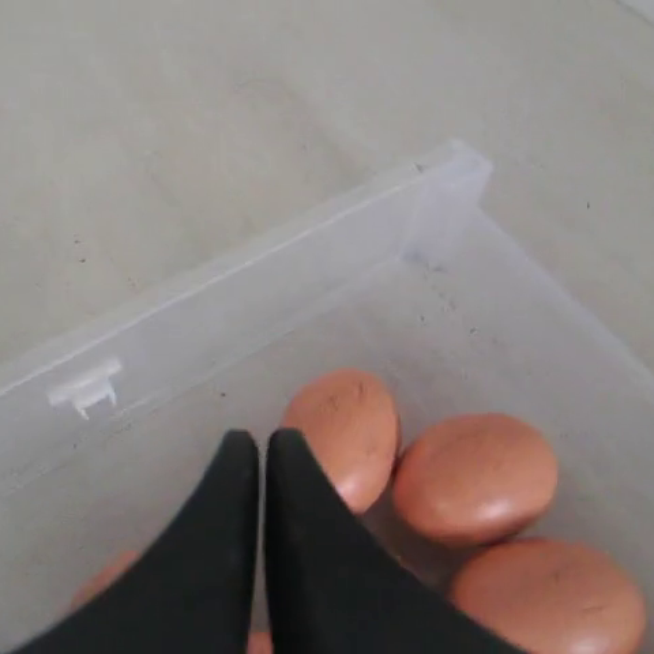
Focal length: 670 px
Input: Verify: width of one of the eggs > 99 millimetres? Write 1 for yes and 0 for no.
Output: 0
Input: What's the camera's distance to the eggs?
Output: about 225 millimetres
